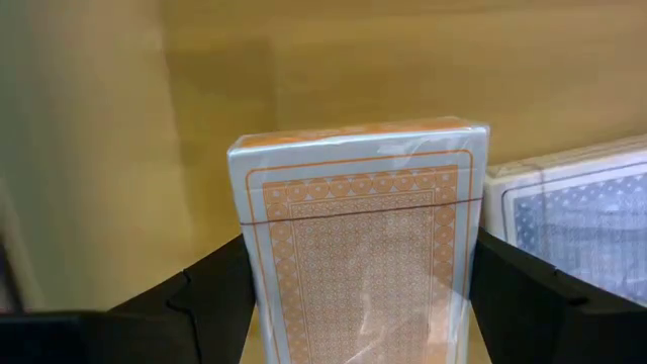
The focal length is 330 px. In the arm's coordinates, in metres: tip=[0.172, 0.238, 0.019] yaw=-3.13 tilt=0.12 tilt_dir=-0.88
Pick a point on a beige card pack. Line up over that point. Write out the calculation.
Beige card pack: pixel (365, 238)
Spot straight below the gripper: (356, 242)
Gap right in the image ≈ 0.002 m
Gap up in the image ≈ 0.011 m
Image right, in the arm's axes = (cos(yaw), sin(yaw)) = (cos(-3.13), sin(-3.13)) = (-1.000, -0.012)
Image up, in the arm's axes = (-sin(yaw), cos(yaw)) = (0.012, -1.000)
Move = gap right × image right + gap up × image up = 0.002 × (-1.000, -0.012) + 0.011 × (0.012, -1.000) = (-0.002, -0.011) m
Goal = tip + move = (0.172, 0.238) + (-0.002, -0.011) = (0.170, 0.227) m
Length of the move = √((-0.002)² + (-0.011)²) = 0.011 m
Lined up before moving (within 0.02 m)? 0.011 < 0.02, so yes
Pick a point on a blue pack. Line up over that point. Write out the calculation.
Blue pack: pixel (580, 218)
Spot straight below the gripper: (356, 242)
Gap right in the image ≈ 0.079 m
Gap up in the image ≈ 0.005 m
Image right, in the arm's axes = (cos(yaw), sin(yaw)) = (cos(-3.13), sin(-3.13)) = (-1.000, -0.012)
Image up, in the arm's axes = (-sin(yaw), cos(yaw)) = (0.012, -1.000)
Move = gap right × image right + gap up × image up = 0.079 × (-1.000, -0.012) + 0.005 × (0.012, -1.000) = (-0.079, -0.006) m
Goal = tip + move = (0.172, 0.238) + (-0.079, -0.006) = (0.093, 0.232) m
Length of the move = √((-0.079)² + (-0.006)²) = 0.079 m
Lined up before moving (within 0.02 m)? 0.079 ≥ 0.02, so no
